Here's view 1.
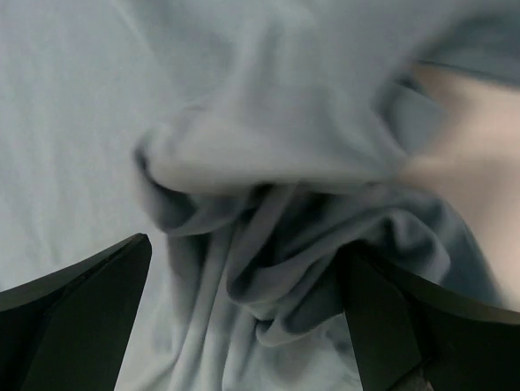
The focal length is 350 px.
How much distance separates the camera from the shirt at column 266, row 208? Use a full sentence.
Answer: The camera sees the shirt at column 266, row 208 at a depth of 5.4 inches.
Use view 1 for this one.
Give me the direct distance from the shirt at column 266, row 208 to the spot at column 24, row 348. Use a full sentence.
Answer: The distance of the shirt at column 266, row 208 from the spot at column 24, row 348 is about 3.5 inches.
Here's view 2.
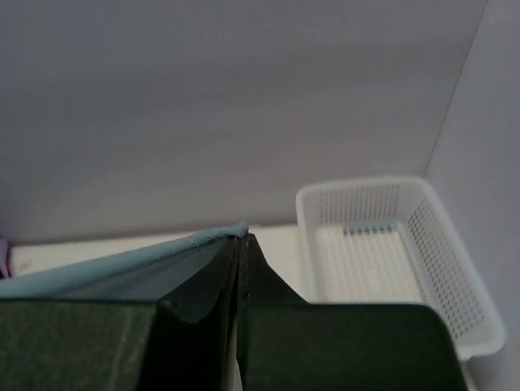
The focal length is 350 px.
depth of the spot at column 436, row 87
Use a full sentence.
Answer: Along the camera's viewing axis, the spot at column 436, row 87 is 22.0 inches out.
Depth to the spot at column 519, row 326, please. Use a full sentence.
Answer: The range from the camera to the spot at column 519, row 326 is 17.9 inches.
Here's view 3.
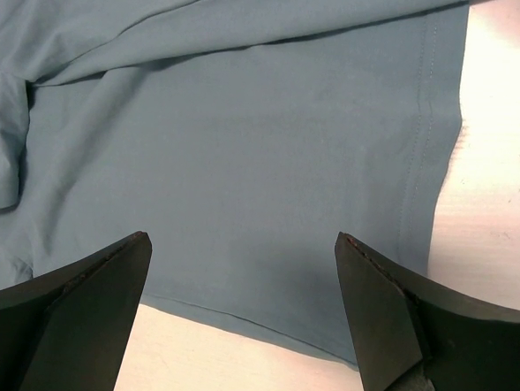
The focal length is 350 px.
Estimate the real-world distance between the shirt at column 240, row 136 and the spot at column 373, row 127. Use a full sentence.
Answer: The distance of the shirt at column 240, row 136 from the spot at column 373, row 127 is about 3.8 inches.
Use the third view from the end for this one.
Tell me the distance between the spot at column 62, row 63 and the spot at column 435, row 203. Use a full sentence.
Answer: The real-world distance between the spot at column 62, row 63 and the spot at column 435, row 203 is approximately 7.9 inches.
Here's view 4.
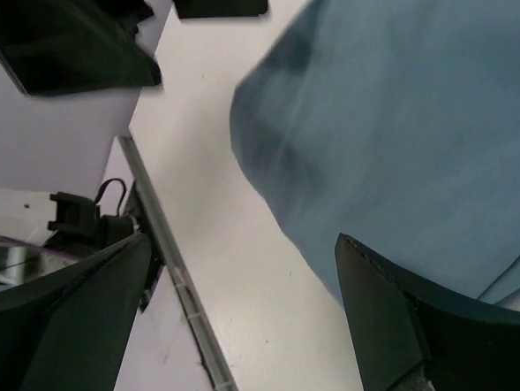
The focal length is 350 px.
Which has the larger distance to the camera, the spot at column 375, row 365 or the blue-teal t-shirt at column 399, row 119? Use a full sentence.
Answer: Between the spot at column 375, row 365 and the blue-teal t-shirt at column 399, row 119, the one lying at greater depth is the blue-teal t-shirt at column 399, row 119.
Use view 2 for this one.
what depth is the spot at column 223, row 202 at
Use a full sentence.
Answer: In camera coordinates, the spot at column 223, row 202 has a depth of 28.7 inches.
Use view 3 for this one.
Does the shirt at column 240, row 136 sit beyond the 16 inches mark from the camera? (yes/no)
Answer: No
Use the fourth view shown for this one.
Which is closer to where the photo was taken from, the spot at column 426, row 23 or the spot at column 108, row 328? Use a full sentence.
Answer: For the spot at column 426, row 23 versus the spot at column 108, row 328, closer to the camera is the spot at column 108, row 328.
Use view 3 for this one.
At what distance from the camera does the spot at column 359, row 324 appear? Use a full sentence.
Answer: From the lens, the spot at column 359, row 324 is about 4.6 inches away.
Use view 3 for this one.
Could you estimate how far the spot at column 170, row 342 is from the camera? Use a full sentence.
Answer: The distance from the camera to the spot at column 170, row 342 comes out to 12.0 inches.
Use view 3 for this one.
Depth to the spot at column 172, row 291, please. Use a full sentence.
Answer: The z-distance from the camera to the spot at column 172, row 291 is 11.7 inches.
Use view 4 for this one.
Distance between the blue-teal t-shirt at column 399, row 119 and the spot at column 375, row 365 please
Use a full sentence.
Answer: The blue-teal t-shirt at column 399, row 119 and the spot at column 375, row 365 are 7.5 inches apart.
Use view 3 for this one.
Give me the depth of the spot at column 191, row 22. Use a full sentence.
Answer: The distance from the camera to the spot at column 191, row 22 comes out to 10.5 inches.
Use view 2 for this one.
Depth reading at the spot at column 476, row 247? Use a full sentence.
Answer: In camera coordinates, the spot at column 476, row 247 has a depth of 21.2 inches.
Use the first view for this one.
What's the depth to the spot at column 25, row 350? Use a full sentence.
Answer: The photo places the spot at column 25, row 350 at a depth of 2.7 inches.
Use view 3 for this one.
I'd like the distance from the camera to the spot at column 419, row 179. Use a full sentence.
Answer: The spot at column 419, row 179 has a depth from the camera of 8.6 inches.
